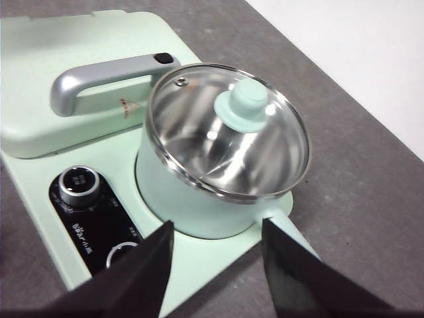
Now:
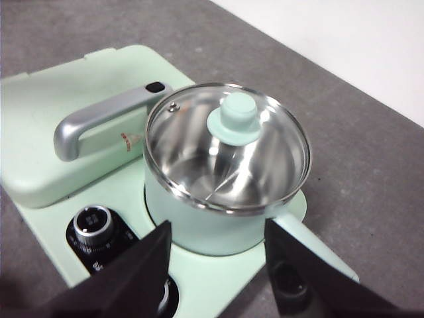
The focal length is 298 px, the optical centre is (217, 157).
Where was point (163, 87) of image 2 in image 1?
[171, 60]
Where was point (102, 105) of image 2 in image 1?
[107, 65]
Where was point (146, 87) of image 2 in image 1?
[155, 56]
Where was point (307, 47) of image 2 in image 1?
[315, 51]
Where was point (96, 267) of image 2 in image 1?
[76, 229]
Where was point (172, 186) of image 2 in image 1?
[169, 159]
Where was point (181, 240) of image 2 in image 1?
[167, 217]
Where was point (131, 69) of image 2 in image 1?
[140, 35]
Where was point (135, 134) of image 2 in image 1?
[135, 102]
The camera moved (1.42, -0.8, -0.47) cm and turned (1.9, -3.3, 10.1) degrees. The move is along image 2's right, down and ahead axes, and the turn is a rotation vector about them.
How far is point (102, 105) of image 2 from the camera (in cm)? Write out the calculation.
In image 1: (107, 65)
Lens distortion: small
With the camera's turn undone = (107, 65) rotated by (-1.9, 3.3, -10.1) degrees = (114, 96)
Disparity in x = 114 - 102 = 12 px
Pixels from centre = 114 - 217 = -103 px
Depth = (focal length × move right - pixels from centre × move ahead) / disparity = (298 × 1.42 - (-103) × (-0.47)) / 12 = (423.16 - 48.41) / 12 = 374.75 / 12 = 31.2 cm
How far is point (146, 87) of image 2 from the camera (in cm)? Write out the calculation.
In image 1: (155, 56)
Lens distortion: small
With the camera's turn undone = (155, 56) rotated by (-1.9, 3.3, -10.1) degrees = (158, 79)
Disparity in x = 158 - 146 = 12 px
Pixels from centre = 158 - 217 = -59 px
Depth = (focal length × move right - pixels from centre × move ahead) / disparity = (298 × 1.42 - (-59) × (-0.47)) / 12 = (423.16 - 27.73) / 12 = 395.43 / 12 = 33.0 cm
